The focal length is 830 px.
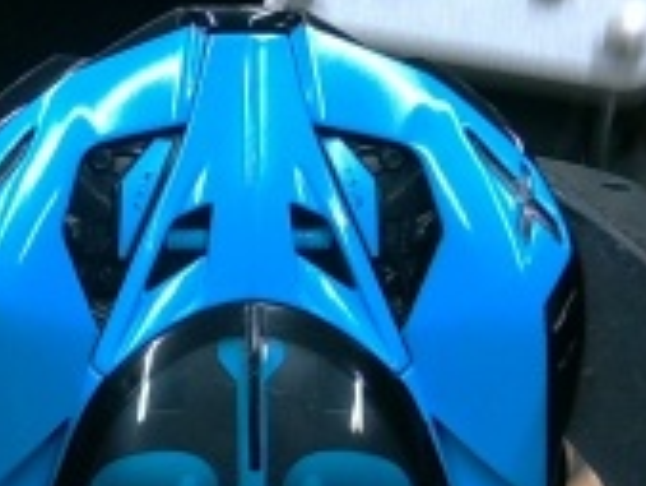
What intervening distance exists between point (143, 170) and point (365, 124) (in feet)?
0.074

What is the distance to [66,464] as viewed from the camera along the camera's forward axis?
0.252 ft

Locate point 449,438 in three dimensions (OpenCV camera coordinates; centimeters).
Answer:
(1.2, 1.9, 8.3)

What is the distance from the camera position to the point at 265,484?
0.254 feet

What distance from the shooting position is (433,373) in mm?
82

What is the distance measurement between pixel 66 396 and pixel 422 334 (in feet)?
0.113

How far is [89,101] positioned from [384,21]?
0.058 m

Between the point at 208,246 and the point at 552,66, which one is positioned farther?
the point at 552,66

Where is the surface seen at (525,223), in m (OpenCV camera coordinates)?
(0.019, -0.002, 0.085)

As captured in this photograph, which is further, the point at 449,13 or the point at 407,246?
the point at 449,13

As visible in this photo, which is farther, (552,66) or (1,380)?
(552,66)

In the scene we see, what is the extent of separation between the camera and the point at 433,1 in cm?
12.7

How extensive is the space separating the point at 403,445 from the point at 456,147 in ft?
0.095

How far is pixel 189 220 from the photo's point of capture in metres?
0.080

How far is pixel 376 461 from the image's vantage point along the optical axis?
79mm

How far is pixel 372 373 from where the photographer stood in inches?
3.11

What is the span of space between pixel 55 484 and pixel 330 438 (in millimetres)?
27

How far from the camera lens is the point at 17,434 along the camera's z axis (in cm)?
7.7

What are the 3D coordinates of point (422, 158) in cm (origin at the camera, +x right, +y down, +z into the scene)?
(0.9, -0.8, 8.4)

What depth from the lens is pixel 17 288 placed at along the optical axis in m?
0.078

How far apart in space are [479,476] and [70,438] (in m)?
0.039
